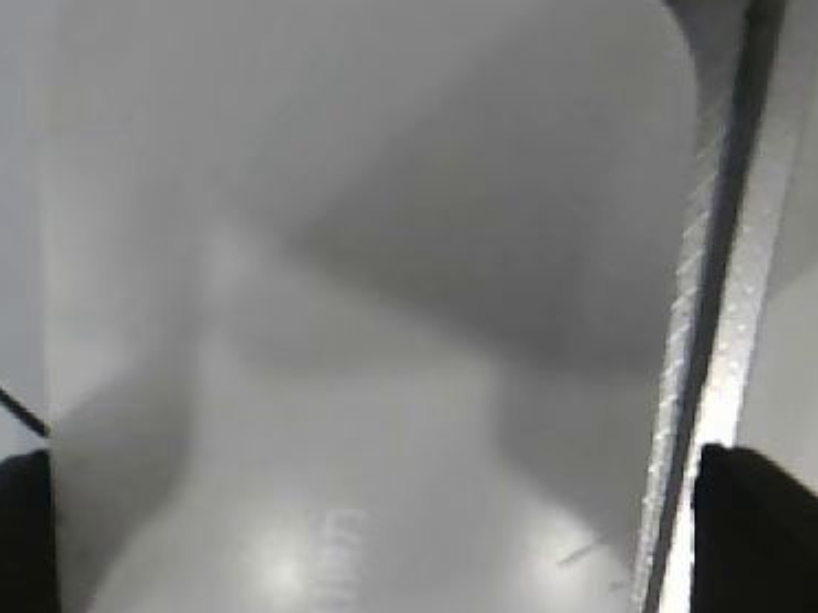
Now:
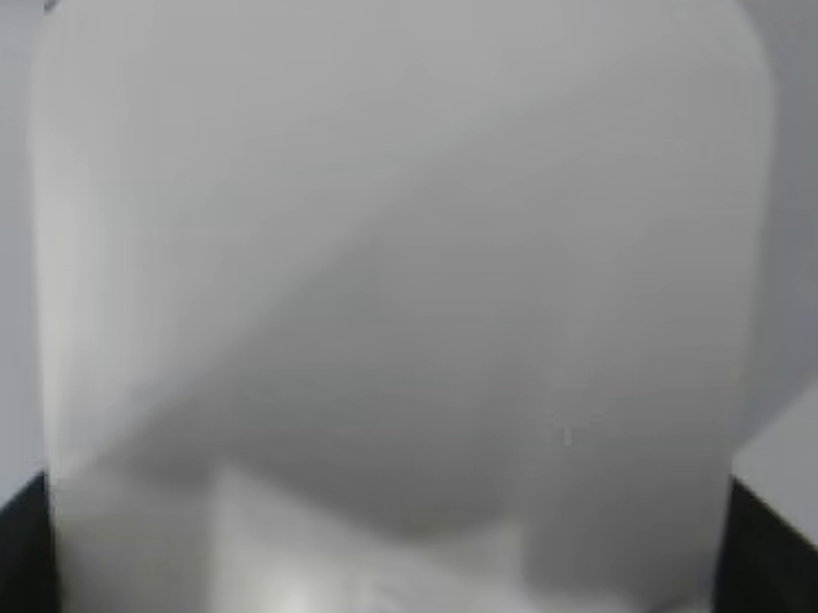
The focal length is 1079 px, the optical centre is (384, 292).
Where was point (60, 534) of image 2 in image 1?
on the gripper
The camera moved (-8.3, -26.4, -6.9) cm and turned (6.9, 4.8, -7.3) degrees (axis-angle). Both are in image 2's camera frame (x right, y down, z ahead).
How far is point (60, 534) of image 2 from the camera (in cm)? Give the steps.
In image 1: it moves with the camera, so can't triangulate
Depth by eye ≈ 9.9 cm
